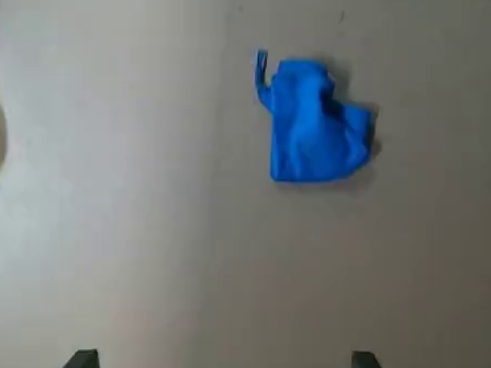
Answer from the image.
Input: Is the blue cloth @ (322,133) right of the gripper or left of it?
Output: right
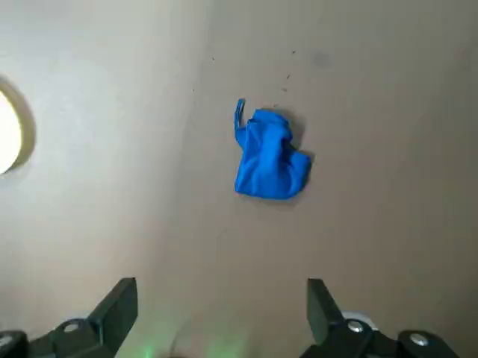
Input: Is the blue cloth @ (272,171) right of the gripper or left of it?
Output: right
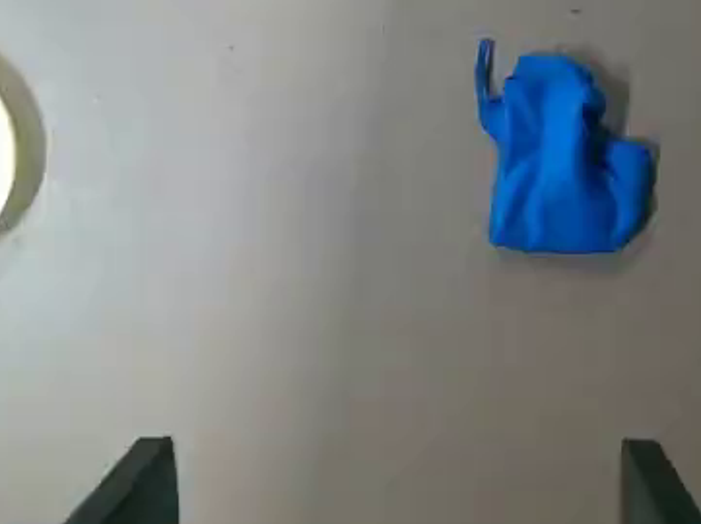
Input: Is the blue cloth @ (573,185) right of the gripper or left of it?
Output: right
